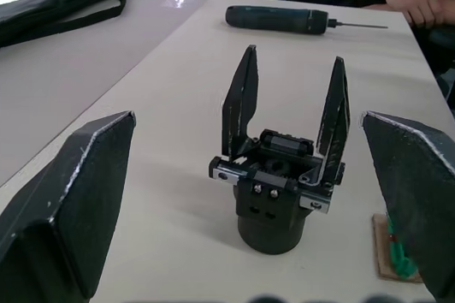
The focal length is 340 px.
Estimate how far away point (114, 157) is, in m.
0.084
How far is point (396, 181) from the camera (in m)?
0.083
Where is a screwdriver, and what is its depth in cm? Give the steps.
Location: (294, 20)
Edges: (306, 33), (307, 9)
Apparent size = sqrt((307 - 306)^2 + (33 - 9)^2) = 24 px
Real size: about 3.8 cm
Depth = focal length * real size / apparent size = 340 * 3.8 / 24 = 53.8 cm
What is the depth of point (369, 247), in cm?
23.8
